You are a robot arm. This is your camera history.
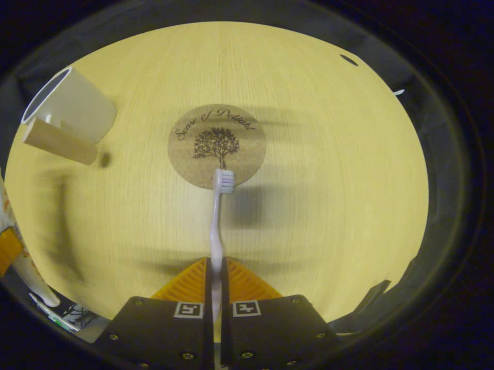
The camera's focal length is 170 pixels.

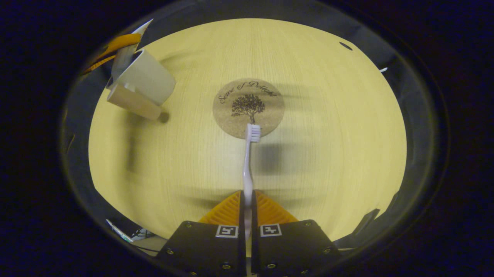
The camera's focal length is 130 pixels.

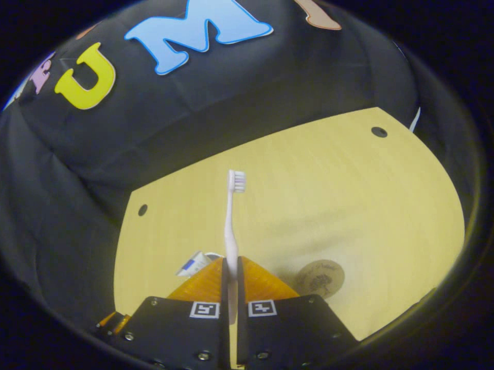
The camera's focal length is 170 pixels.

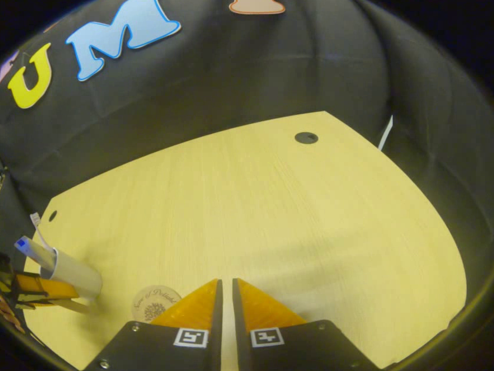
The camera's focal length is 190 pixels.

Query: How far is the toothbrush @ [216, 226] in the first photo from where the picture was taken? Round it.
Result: about 14 cm
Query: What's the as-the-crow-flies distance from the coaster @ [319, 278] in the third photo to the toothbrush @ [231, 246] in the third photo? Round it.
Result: about 22 cm
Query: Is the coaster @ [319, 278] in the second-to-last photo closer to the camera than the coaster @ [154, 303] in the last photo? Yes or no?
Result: no
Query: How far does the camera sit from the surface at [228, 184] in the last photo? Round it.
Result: about 36 cm
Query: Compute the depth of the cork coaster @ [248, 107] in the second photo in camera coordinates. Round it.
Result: about 16 cm
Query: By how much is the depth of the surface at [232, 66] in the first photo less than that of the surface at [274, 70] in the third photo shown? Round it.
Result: 18 cm
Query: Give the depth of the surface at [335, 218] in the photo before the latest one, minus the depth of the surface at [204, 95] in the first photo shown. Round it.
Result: 14 cm
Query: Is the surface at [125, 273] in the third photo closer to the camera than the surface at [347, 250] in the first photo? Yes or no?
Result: no
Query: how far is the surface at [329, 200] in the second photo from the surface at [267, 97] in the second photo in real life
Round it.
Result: about 20 cm
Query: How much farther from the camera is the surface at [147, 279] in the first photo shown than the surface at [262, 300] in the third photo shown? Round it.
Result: 5 cm
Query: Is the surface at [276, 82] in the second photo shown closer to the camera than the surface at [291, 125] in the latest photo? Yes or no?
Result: yes
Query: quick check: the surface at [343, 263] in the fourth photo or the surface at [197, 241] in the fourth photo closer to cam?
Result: the surface at [343, 263] in the fourth photo
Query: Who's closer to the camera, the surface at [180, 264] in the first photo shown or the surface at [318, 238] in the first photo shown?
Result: the surface at [180, 264] in the first photo shown
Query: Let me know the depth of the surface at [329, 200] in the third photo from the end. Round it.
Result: about 14 cm
